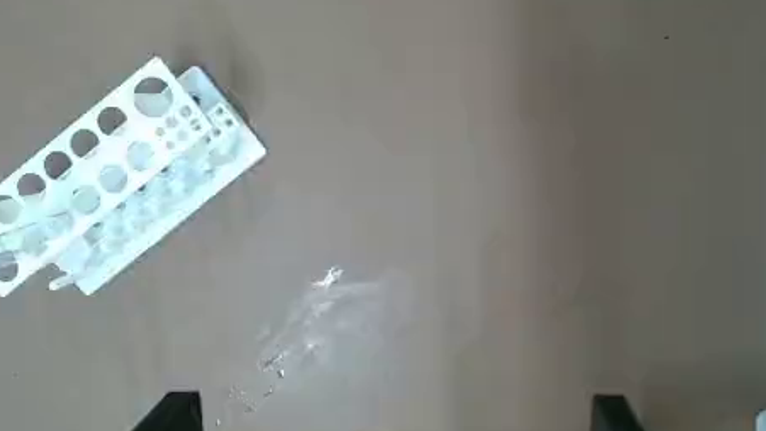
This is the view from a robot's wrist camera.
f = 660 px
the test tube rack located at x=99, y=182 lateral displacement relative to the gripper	left by 26 cm
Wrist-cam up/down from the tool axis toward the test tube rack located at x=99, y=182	up
